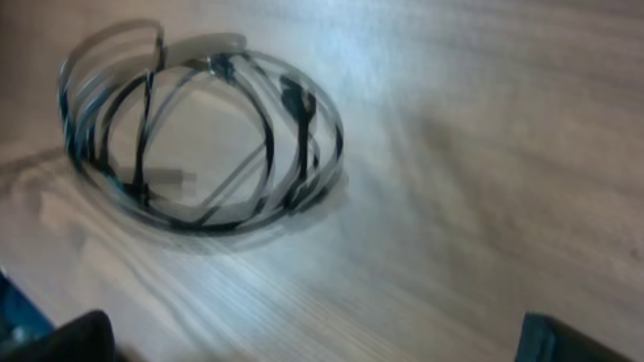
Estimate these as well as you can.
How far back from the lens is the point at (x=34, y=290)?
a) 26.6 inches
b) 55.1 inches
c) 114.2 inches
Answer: a
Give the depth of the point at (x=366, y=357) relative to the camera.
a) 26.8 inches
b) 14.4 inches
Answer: b
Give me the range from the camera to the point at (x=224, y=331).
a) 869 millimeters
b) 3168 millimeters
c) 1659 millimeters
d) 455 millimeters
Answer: d
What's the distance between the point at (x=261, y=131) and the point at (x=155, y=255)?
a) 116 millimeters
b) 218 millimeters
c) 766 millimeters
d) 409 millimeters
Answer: b
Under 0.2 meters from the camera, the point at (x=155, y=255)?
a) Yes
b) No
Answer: b
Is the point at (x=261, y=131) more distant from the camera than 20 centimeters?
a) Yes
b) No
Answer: a
